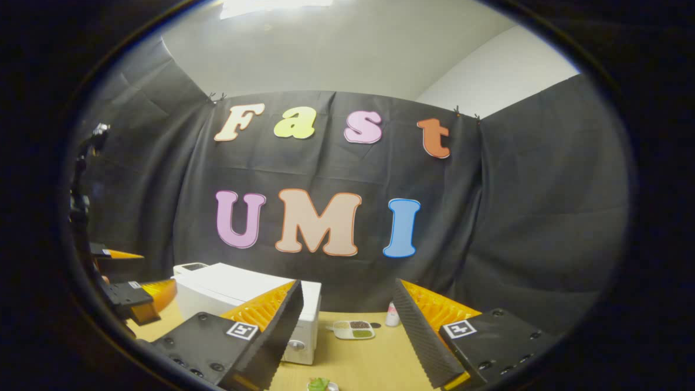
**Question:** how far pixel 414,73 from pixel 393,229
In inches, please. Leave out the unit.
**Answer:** 72.8

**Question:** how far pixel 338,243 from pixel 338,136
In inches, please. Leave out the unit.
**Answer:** 23.4

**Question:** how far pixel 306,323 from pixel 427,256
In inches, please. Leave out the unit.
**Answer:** 26.9

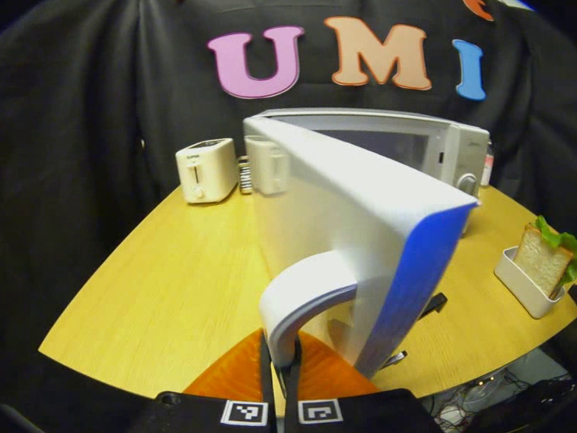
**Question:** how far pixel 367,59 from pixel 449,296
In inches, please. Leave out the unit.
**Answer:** 29.8

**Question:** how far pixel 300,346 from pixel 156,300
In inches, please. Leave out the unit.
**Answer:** 11.2

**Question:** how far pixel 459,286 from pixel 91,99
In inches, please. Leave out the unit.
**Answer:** 39.4

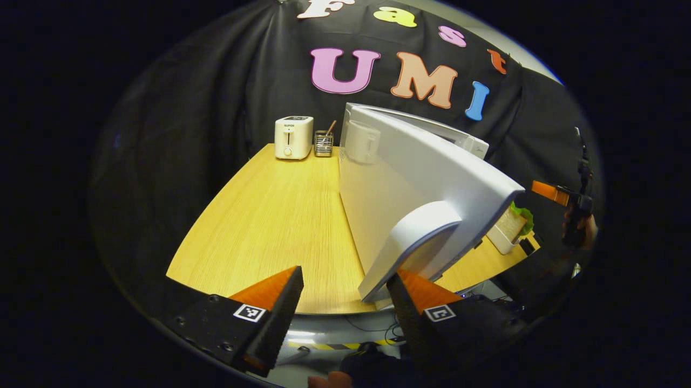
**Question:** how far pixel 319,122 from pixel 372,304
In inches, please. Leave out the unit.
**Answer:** 31.6

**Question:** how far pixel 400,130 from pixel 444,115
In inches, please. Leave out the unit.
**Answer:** 32.2

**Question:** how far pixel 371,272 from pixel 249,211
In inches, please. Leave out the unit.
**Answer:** 12.0

